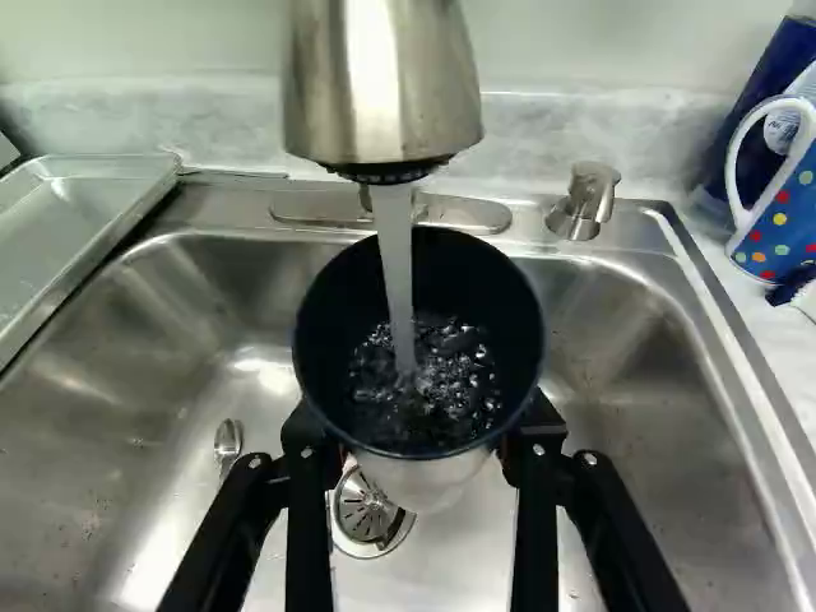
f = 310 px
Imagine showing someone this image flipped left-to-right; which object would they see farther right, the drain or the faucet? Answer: The drain.
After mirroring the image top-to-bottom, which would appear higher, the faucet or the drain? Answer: The drain.
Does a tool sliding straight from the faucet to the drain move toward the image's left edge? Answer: Yes.
